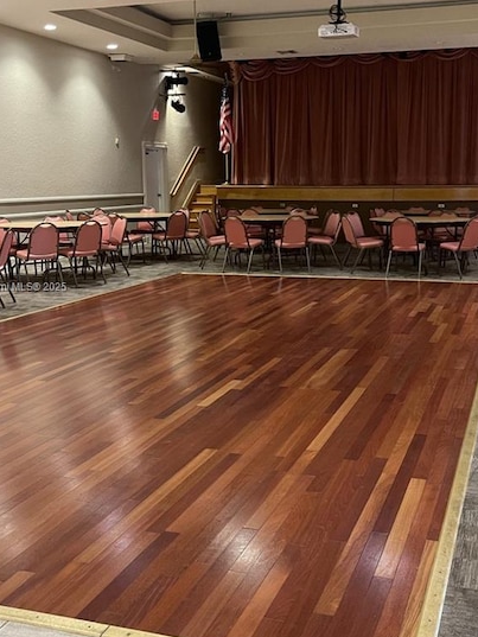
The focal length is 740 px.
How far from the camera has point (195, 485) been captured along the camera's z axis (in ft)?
11.2

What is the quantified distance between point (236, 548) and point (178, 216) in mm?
9055

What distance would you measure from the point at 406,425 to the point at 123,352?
264cm

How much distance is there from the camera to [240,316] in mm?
7375

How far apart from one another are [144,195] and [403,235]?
7.03 metres

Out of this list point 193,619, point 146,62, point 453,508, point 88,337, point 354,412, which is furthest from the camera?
point 146,62

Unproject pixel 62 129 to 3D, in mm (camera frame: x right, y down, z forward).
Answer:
(-2883, -3093, 12252)

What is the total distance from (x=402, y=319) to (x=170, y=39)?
28.5 ft

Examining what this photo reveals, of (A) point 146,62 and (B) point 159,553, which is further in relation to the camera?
(A) point 146,62

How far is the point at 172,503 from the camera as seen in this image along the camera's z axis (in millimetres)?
3256

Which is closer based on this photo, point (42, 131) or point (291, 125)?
point (42, 131)

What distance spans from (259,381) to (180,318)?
241cm

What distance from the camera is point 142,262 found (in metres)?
12.4

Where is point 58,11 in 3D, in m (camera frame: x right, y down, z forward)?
(-2.42, -4.14, 10.01)

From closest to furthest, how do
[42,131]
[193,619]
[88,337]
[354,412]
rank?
[193,619], [354,412], [88,337], [42,131]

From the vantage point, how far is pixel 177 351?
5961 millimetres

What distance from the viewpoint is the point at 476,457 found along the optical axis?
3.62 meters

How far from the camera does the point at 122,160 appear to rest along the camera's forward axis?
14096 mm

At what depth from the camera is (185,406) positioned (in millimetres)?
4573

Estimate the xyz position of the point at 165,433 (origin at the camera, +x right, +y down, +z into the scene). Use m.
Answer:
(-0.40, 0.63, 4.12)

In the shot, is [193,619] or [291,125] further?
[291,125]

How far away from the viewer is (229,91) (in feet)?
53.6

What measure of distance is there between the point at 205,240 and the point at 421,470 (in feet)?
26.2
